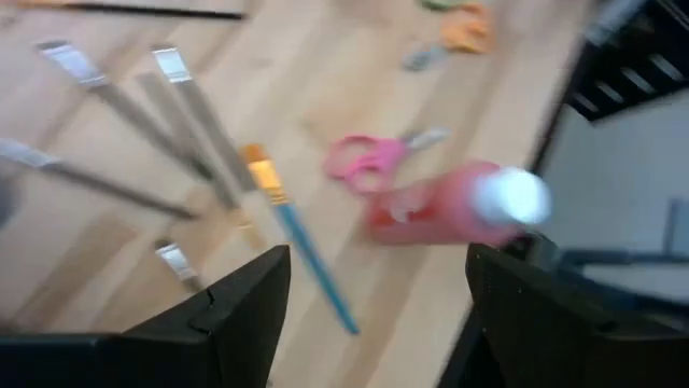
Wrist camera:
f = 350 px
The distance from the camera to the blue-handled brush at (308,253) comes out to 295 millimetres.
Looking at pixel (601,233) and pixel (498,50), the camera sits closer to pixel (498,50).
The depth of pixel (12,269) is 238 millimetres.
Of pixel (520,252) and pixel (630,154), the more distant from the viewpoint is pixel (630,154).
